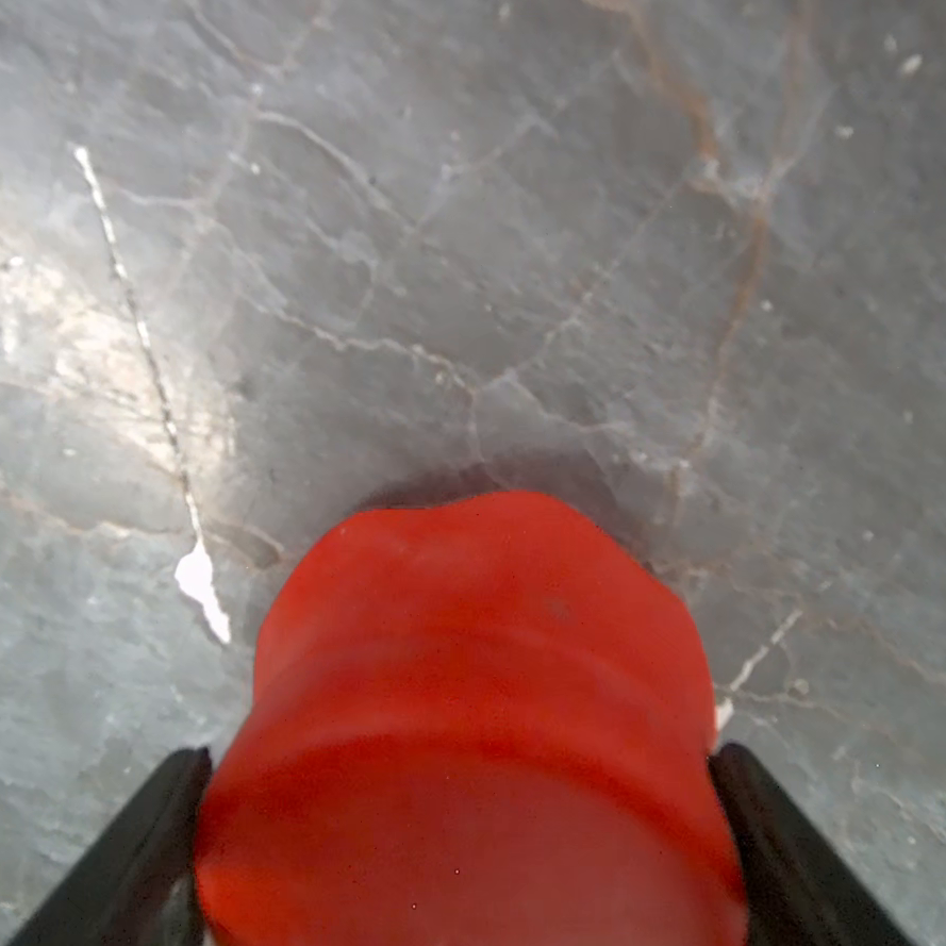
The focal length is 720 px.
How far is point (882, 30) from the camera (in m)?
0.085
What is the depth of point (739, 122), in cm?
8.7
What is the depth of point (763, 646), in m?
0.113
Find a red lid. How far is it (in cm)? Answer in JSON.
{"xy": [465, 835], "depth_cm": 6.7}
